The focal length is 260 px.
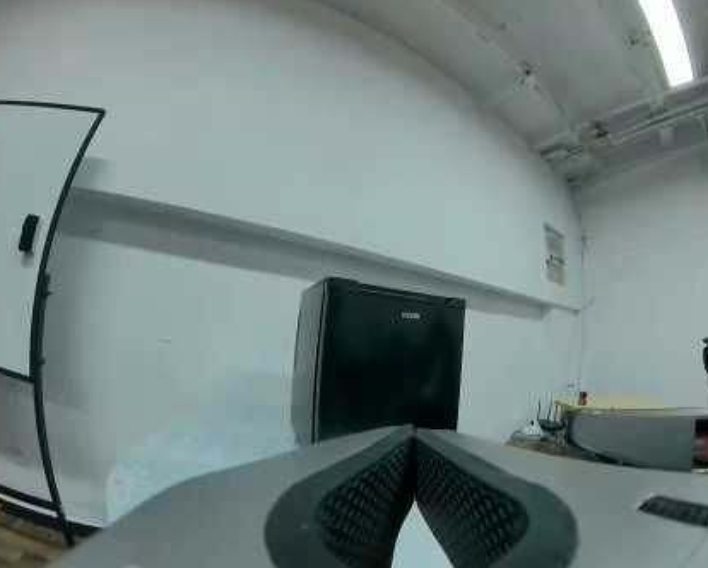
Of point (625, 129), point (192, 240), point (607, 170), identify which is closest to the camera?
point (192, 240)

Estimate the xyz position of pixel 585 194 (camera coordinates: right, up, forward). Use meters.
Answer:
(2.604, 1.113, 2.150)

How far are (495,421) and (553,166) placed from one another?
2.62 m

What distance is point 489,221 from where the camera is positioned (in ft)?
5.03

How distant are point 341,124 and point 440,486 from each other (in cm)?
141.5

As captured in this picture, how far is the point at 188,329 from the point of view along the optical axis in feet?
3.24

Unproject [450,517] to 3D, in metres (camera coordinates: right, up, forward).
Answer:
(0.027, -0.078, 0.063)

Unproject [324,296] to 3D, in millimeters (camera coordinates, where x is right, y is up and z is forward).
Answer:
(-66, -28, 576)

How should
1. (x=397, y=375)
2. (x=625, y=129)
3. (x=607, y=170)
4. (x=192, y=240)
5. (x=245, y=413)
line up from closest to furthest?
(x=397, y=375) < (x=245, y=413) < (x=192, y=240) < (x=625, y=129) < (x=607, y=170)

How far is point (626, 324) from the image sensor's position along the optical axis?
1.59m

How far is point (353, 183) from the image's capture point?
117.7 centimetres

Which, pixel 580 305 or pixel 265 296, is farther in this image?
pixel 580 305

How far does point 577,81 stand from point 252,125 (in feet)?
7.95

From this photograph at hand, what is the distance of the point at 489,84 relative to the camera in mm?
1556

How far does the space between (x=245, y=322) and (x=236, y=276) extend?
19.2cm

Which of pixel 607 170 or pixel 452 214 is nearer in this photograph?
pixel 452 214

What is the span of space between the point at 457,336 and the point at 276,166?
962 mm

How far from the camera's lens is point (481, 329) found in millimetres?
1546

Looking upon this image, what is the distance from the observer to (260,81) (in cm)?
105.6

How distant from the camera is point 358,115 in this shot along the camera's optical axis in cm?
123.7

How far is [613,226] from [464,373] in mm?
2369

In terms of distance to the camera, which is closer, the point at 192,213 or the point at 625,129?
the point at 192,213

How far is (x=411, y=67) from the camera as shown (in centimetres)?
144.7
